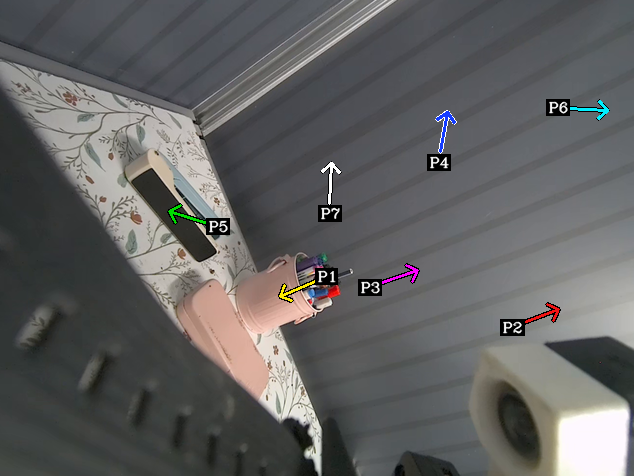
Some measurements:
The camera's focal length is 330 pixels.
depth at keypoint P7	613 millimeters
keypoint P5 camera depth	430 millimeters
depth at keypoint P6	488 millimeters
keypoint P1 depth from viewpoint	486 millimeters
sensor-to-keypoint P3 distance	587 millimeters
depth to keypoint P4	549 millimeters
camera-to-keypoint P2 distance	531 millimeters
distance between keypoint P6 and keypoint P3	342 millimeters
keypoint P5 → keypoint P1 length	190 millimeters
